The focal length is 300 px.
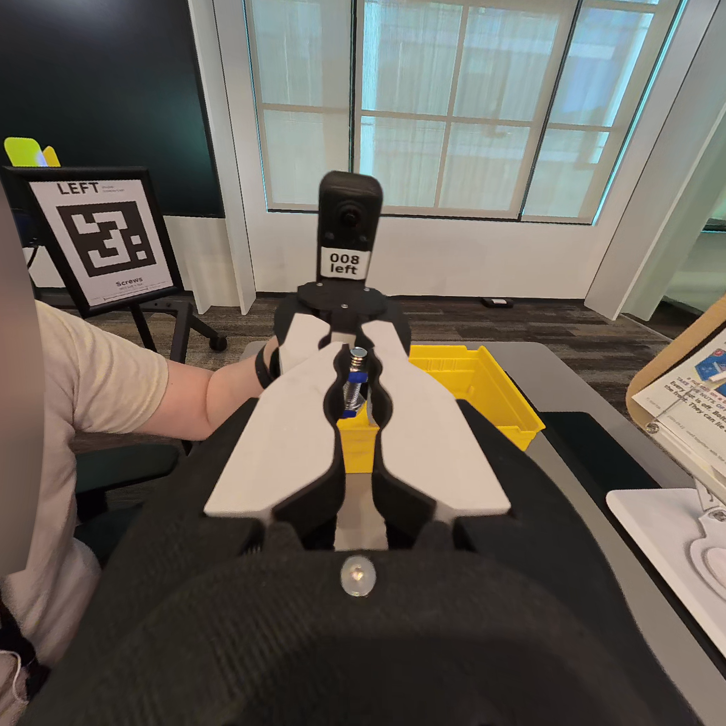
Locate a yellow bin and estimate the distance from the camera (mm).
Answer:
[483, 385], 552 mm

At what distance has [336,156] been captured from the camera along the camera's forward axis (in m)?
2.447

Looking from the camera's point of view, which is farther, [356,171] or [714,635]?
[356,171]

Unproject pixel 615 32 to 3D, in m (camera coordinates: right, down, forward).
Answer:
(1.800, -2.353, 2.170)

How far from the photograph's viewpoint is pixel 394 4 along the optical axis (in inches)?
79.90

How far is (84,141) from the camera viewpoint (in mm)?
1096

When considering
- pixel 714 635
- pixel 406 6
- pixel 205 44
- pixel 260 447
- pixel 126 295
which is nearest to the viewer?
pixel 260 447

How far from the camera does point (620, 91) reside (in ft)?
7.689

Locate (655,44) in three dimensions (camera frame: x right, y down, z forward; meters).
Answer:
(2.128, -2.312, 2.213)

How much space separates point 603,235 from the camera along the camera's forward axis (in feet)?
9.343

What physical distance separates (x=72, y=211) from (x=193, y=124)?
0.684 meters

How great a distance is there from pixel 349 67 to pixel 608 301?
2.973m

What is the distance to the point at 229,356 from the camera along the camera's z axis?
202.8cm

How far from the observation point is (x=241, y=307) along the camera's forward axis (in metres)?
2.550

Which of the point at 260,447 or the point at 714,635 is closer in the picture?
the point at 260,447

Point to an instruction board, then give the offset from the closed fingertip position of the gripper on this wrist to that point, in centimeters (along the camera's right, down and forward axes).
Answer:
[687, 393], offset (35.6, 3.9, 18.7)

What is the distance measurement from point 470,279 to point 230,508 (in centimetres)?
325.5

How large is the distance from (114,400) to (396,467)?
1.320ft

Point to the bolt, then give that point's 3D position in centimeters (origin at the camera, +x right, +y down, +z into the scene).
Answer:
(355, 387), at (-0.3, 1.1, 14.2)

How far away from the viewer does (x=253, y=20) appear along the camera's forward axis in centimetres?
202.7
